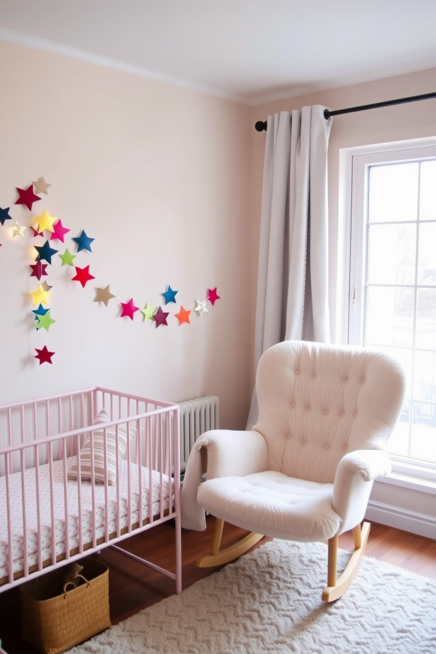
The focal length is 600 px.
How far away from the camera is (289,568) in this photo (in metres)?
2.67

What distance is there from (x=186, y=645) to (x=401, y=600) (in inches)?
35.6

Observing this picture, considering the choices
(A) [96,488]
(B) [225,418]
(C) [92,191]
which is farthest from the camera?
(B) [225,418]

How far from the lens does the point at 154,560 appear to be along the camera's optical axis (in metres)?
2.76

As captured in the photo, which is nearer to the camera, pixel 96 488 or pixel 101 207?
pixel 96 488

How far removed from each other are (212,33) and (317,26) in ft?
1.45

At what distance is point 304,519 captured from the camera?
220cm

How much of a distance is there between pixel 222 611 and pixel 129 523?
1.67ft

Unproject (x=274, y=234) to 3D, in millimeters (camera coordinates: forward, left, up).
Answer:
(3387, -316, 519)

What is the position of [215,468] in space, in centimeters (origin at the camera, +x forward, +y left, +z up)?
(261, 1, -61)

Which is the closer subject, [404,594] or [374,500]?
[404,594]

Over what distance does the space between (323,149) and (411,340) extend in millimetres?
1125

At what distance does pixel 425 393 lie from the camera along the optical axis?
125 inches

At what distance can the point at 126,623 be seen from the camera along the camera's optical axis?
2.27m

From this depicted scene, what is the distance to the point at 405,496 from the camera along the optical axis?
3117 millimetres

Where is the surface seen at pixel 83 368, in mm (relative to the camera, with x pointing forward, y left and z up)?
(2848, 636, -197)

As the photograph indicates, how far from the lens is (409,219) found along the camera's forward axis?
3.18 meters

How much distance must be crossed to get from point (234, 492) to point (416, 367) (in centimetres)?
133

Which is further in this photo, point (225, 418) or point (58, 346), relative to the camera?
point (225, 418)

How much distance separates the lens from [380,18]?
2406 mm

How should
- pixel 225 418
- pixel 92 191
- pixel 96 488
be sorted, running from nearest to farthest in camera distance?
1. pixel 96 488
2. pixel 92 191
3. pixel 225 418

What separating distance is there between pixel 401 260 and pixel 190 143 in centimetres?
131

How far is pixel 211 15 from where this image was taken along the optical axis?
2348mm
